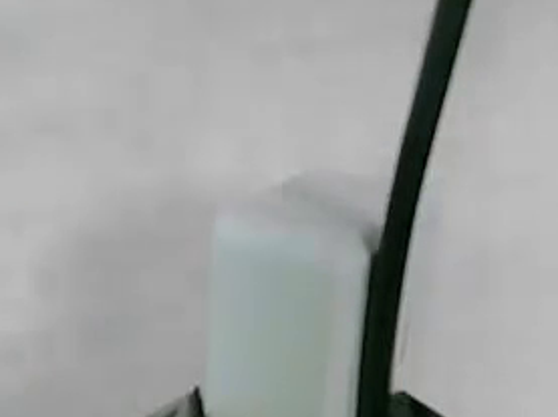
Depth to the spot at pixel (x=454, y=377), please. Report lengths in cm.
19.5 cm
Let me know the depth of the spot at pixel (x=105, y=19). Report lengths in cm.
14.0 cm
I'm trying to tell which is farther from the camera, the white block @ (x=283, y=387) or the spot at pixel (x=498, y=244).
the spot at pixel (x=498, y=244)
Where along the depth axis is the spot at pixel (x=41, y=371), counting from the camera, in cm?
16.9 cm
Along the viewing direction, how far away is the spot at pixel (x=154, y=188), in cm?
15.6 cm
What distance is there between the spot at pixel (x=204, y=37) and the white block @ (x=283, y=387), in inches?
2.3 in
